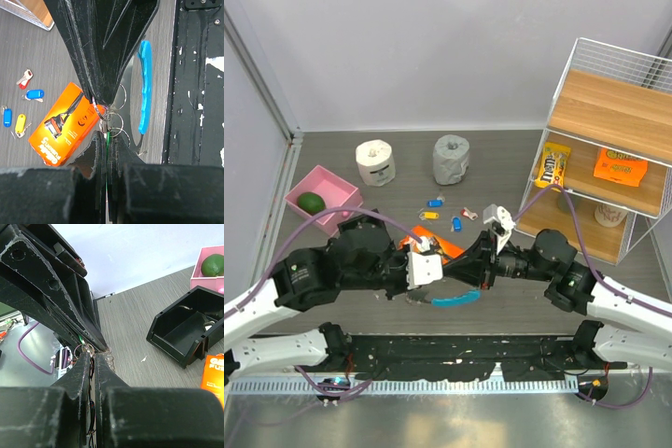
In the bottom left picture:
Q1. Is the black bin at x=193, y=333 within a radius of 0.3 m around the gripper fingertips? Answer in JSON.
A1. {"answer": false}

